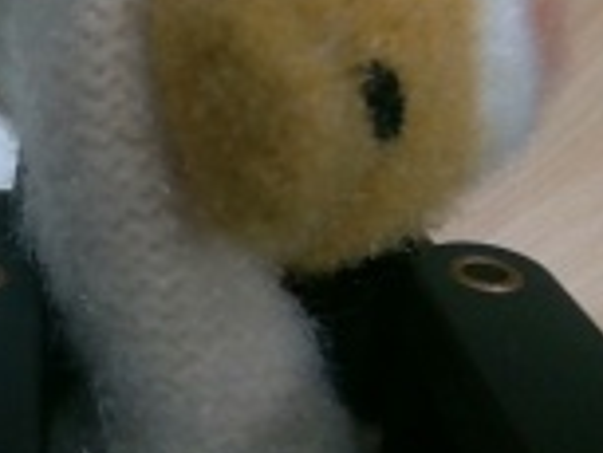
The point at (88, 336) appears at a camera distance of 75 mm.
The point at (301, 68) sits 67 mm from the camera.
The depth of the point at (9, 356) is 66 mm.
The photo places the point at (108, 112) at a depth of 69 mm.
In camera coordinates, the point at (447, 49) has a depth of 71 mm.
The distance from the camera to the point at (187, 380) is 75 mm.
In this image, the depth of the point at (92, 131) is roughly 69 mm.
